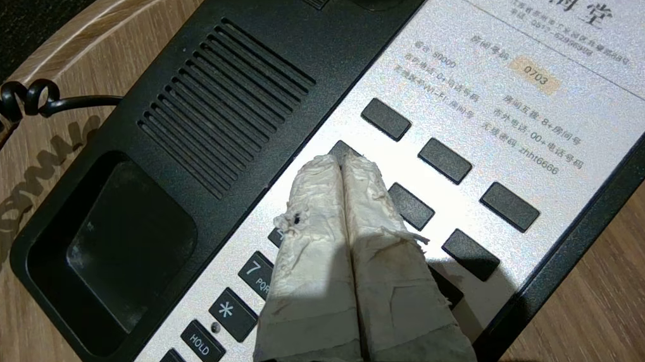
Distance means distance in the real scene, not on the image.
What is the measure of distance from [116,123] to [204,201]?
5.0cm

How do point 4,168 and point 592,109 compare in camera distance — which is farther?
point 4,168

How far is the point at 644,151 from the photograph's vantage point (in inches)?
4.57

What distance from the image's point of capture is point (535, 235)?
0.117 meters

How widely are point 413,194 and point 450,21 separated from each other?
0.059 m

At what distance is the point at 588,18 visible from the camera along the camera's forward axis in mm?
128

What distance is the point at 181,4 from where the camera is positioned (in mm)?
224

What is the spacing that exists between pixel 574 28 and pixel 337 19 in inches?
2.93

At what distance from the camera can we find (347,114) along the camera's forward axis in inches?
5.33

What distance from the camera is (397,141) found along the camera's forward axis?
130 mm

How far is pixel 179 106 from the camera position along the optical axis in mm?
148

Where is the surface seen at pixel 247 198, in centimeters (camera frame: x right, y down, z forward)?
(-2.5, 0.6, 13.6)

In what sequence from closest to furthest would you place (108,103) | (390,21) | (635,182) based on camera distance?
(635,182) → (390,21) → (108,103)

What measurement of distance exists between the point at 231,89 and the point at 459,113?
78 mm

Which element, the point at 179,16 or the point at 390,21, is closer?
the point at 390,21

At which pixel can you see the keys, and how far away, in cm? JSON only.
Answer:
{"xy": [445, 159], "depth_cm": 12.5}

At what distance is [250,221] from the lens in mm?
134

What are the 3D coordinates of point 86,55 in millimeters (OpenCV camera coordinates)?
(-131, -70, 219)
